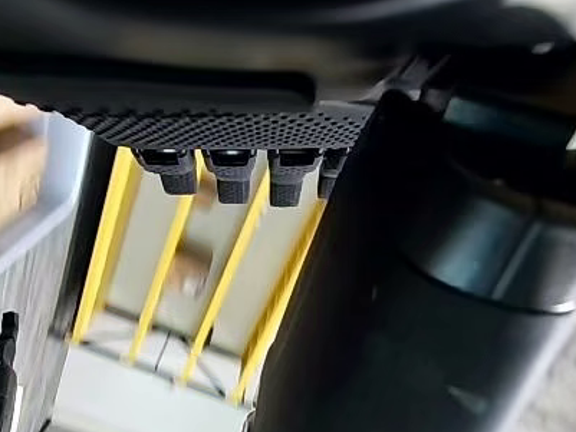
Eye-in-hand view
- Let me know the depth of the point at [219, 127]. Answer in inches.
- About 3.0 in.
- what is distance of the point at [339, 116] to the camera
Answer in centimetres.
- About 7.0 cm.
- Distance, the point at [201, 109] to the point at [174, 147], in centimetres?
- About 3.3 cm.
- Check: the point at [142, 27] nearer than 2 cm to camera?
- No.
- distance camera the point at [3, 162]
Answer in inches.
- About 30.0 in.
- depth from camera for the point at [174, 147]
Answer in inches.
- About 3.8 in.
